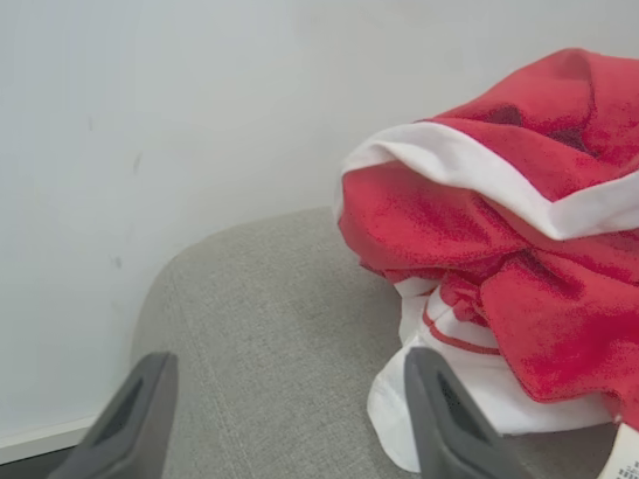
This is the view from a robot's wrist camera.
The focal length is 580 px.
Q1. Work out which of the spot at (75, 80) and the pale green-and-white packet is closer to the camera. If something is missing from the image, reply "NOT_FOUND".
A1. NOT_FOUND

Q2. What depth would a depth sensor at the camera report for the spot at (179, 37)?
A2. I'd estimate 46.4 cm.

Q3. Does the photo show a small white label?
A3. yep

